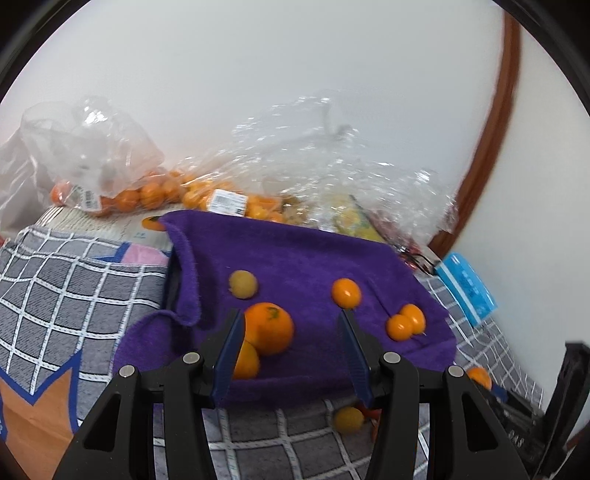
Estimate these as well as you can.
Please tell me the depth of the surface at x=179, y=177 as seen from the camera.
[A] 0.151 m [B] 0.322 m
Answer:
[B] 0.322 m
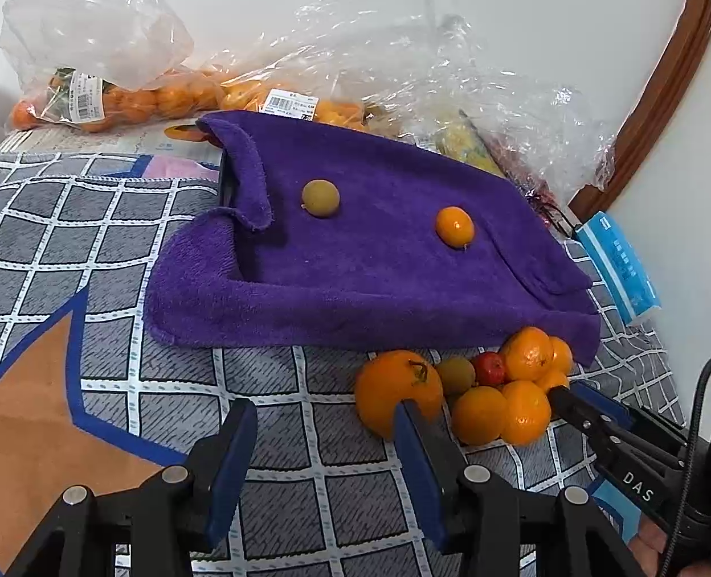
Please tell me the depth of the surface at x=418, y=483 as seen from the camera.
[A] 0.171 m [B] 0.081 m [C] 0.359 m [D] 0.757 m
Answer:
[B] 0.081 m
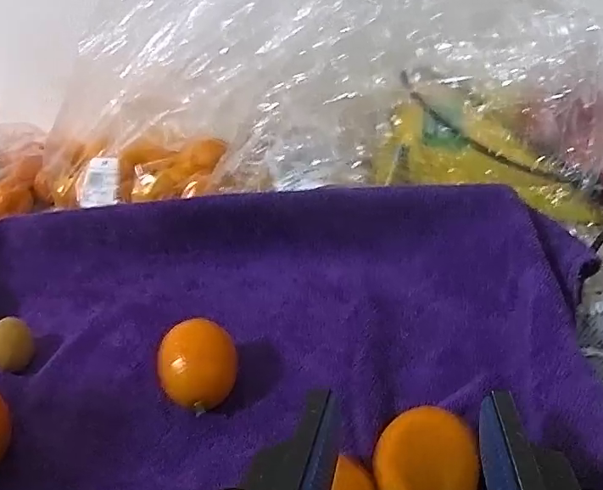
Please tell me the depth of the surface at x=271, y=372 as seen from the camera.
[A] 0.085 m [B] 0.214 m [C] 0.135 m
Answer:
[B] 0.214 m
